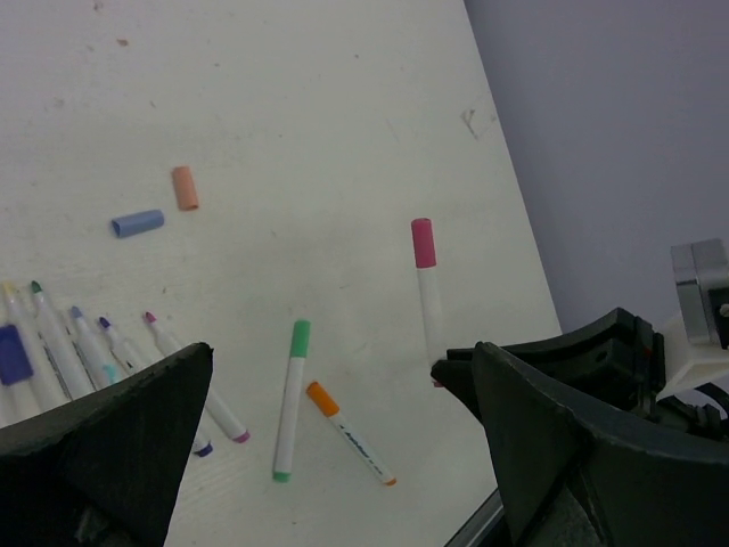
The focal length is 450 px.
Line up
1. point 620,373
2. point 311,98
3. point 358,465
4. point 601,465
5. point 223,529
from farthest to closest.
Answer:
1. point 311,98
2. point 358,465
3. point 223,529
4. point 620,373
5. point 601,465

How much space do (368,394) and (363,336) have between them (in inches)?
2.10

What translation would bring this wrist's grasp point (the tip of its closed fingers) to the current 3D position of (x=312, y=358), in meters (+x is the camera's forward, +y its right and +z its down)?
(0.227, -0.042, 0.044)

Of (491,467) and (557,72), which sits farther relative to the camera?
(557,72)

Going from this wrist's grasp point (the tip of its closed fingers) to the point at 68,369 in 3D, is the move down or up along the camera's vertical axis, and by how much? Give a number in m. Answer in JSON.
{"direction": "down", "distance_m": 0.029}

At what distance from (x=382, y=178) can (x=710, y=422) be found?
1.142 feet

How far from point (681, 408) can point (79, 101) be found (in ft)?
1.34

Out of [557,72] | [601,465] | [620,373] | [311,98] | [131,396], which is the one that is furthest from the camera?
[557,72]

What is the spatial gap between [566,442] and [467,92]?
635mm

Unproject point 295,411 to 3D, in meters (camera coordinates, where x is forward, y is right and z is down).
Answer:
(0.346, -0.059, 0.105)

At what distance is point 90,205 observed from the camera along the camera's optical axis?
28.3 centimetres

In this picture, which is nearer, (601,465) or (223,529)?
(601,465)

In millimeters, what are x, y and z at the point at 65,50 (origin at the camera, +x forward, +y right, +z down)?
(291, -203, -150)

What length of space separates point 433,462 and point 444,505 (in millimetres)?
45

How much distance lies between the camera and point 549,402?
9.2 centimetres

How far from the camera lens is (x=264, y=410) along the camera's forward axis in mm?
337

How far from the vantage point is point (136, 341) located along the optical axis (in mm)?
286

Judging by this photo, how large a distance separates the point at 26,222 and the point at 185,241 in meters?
0.09

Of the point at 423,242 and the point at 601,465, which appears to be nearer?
the point at 601,465

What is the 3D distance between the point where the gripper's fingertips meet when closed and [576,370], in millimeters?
153

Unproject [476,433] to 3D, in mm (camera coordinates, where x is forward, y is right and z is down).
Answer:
(502, 119, 178)

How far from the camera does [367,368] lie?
16.24 inches

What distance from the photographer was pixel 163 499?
0.11m

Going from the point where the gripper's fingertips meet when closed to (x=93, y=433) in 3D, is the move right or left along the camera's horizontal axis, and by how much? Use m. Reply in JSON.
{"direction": "left", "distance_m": 0.044}

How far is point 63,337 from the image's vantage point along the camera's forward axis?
0.826ft

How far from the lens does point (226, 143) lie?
0.36m

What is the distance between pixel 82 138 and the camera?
287 millimetres
